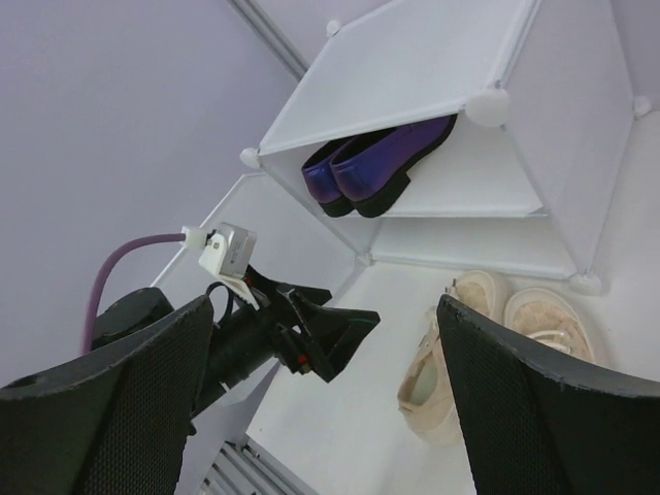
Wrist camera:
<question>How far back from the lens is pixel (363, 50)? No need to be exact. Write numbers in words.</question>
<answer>Fifty-nine centimetres</answer>
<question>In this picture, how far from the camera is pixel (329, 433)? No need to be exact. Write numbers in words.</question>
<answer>Sixty-five centimetres</answer>
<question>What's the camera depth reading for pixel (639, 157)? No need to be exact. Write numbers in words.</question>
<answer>Fifty-seven centimetres</answer>
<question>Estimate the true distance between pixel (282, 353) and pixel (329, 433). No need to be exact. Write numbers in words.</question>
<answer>Thirty-five centimetres</answer>
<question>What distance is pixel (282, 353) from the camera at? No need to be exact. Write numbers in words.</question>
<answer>Thirty-seven centimetres</answer>
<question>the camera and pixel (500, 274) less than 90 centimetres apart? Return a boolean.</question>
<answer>True</answer>
